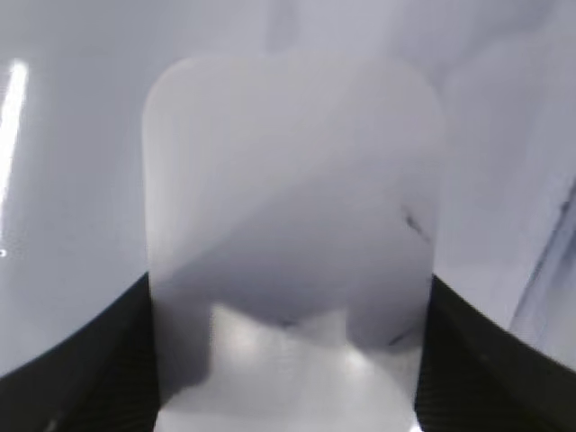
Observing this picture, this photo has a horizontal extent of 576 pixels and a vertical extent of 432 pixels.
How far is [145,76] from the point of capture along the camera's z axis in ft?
0.634

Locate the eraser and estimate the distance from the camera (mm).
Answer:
[292,208], 91 mm

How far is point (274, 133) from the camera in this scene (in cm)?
8.8

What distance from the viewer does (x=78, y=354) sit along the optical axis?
0.077 metres

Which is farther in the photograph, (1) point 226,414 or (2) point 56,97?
(2) point 56,97

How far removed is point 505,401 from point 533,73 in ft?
0.552

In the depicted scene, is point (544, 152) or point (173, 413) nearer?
point (173, 413)

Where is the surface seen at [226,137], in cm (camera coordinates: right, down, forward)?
(-1.3, -1.2, 8.8)

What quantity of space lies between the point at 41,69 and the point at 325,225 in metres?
0.165

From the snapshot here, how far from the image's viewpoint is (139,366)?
8.9 cm

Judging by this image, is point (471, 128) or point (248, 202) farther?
point (471, 128)

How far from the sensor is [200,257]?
0.094 meters

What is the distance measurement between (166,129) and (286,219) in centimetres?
3.0

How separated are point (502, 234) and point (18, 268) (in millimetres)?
231

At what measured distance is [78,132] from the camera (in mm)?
199

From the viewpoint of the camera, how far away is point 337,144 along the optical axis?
8.8cm

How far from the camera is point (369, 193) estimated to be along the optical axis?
3.55 inches

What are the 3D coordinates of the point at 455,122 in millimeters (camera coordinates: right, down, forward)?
(74, -34, 198)
